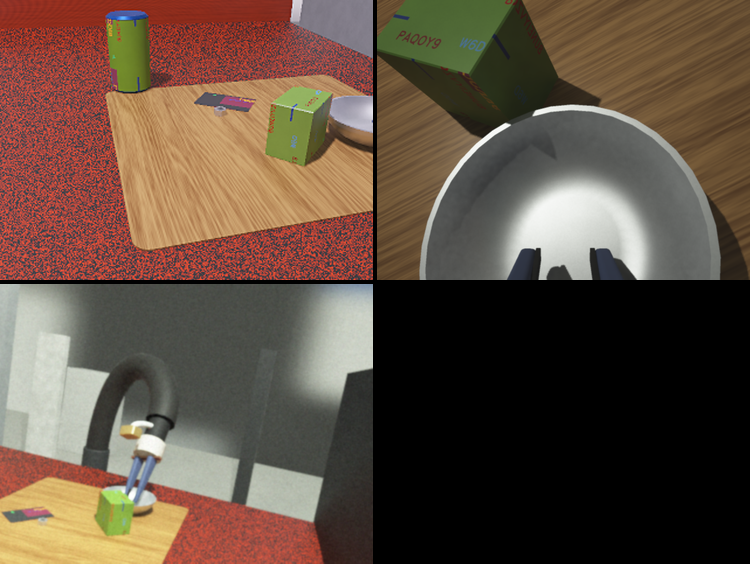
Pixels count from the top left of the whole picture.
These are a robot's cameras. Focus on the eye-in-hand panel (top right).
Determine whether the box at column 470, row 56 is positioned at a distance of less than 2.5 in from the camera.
Nope.
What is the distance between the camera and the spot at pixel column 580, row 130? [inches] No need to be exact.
6 in.
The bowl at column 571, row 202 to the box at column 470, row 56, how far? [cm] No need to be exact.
9 cm.
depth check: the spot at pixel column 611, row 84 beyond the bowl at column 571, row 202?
Yep.
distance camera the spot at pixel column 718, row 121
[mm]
159 mm.
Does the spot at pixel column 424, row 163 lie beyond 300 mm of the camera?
Nope.
